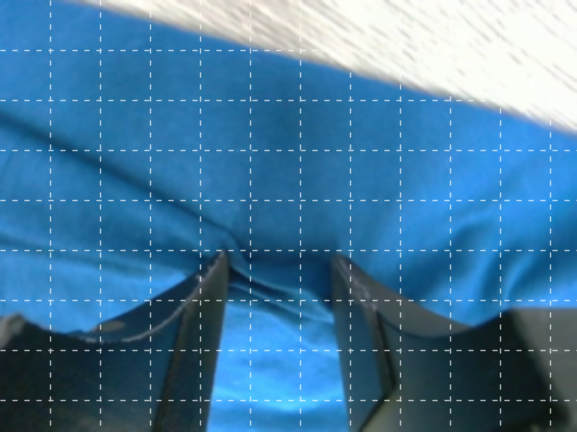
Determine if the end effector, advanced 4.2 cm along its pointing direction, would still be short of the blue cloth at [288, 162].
No
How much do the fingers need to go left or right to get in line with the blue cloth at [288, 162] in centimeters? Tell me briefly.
Probably 0.3 cm to the right.
